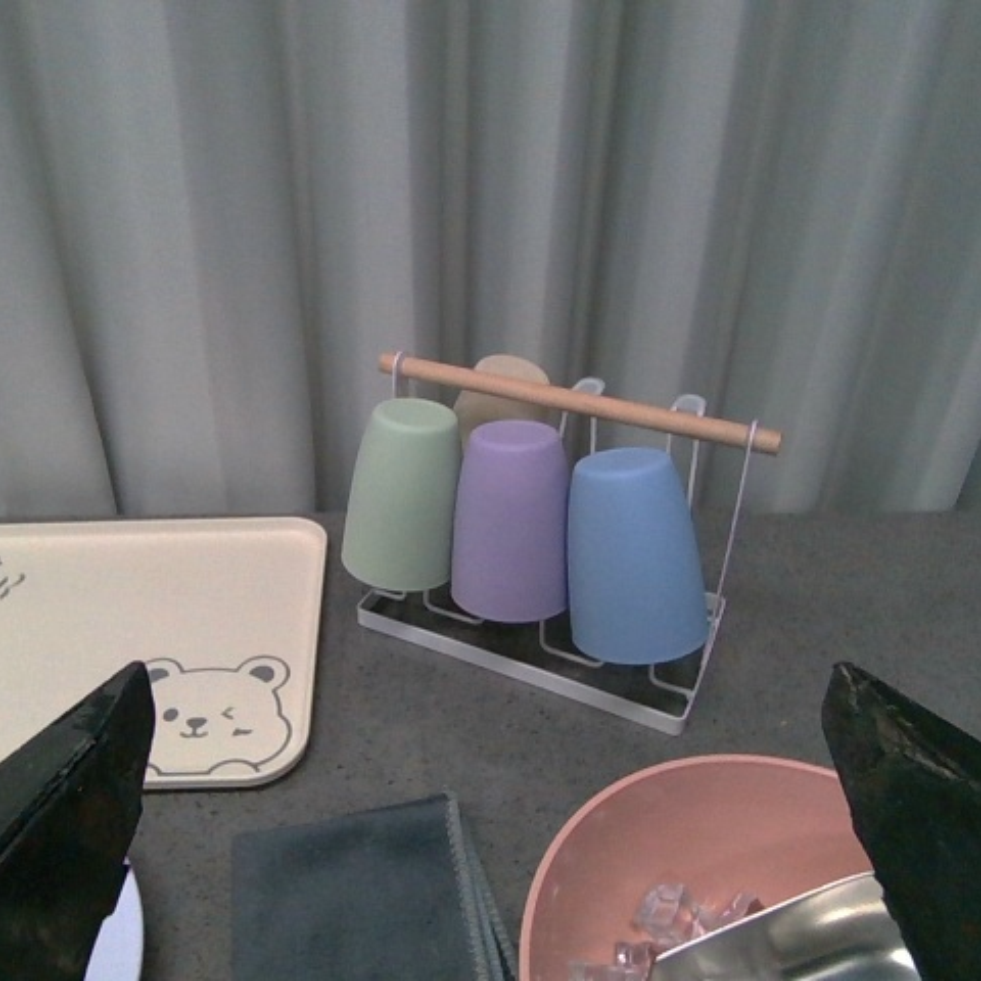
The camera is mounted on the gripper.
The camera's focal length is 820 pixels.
the 3d offset from hand to the pink bowl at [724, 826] in hand frame
Use a full sentence.
From the current fingertip position, the pink bowl is reached by moving 13.0 centimetres right, 22.9 centimetres down and 15.8 centimetres forward.
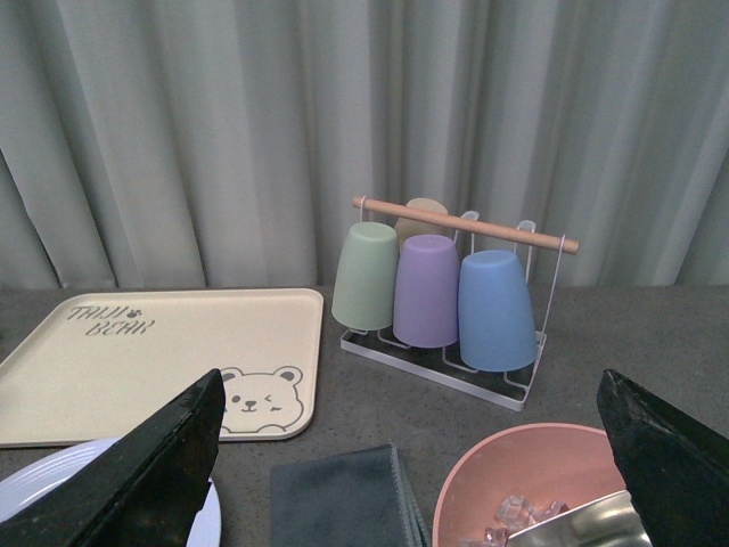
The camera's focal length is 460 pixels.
the 3d offset from hand to the pink bowl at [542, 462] in hand frame
Use a full sentence.
From the current fingertip position, the pink bowl is reached by moving 12.9 centimetres right, 22.7 centimetres down and 15.6 centimetres forward.
